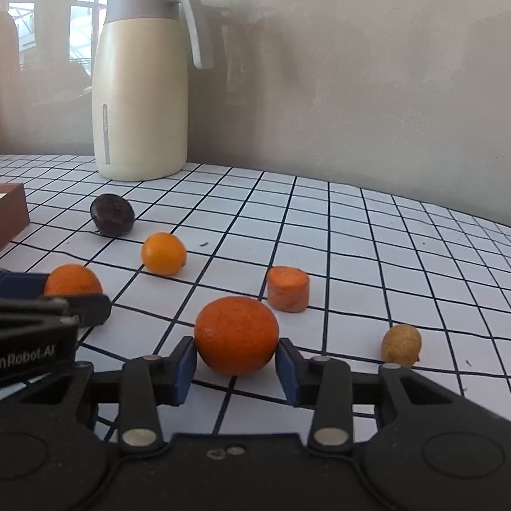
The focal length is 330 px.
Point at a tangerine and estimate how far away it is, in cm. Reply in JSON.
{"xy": [237, 341], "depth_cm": 13.3}
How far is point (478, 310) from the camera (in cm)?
22.2
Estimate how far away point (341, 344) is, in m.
0.193
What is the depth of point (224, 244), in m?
0.286
